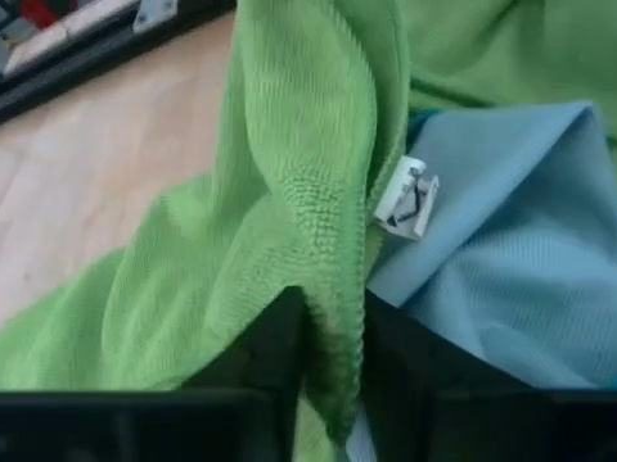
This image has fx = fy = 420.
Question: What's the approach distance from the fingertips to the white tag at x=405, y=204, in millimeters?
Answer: 18 millimeters ahead.

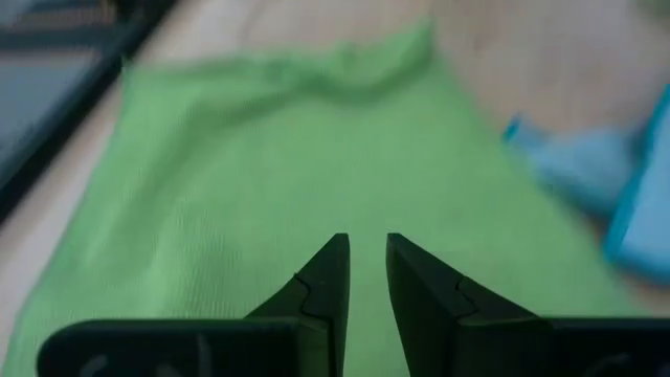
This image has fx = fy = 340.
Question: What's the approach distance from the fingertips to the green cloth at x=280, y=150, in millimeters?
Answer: 144 millimeters ahead.

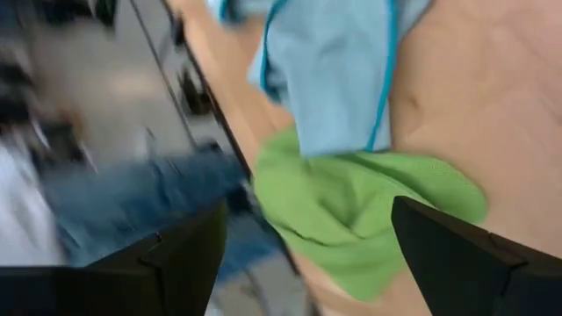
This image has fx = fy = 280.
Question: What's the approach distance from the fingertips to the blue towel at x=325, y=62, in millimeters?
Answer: 169 millimeters ahead.

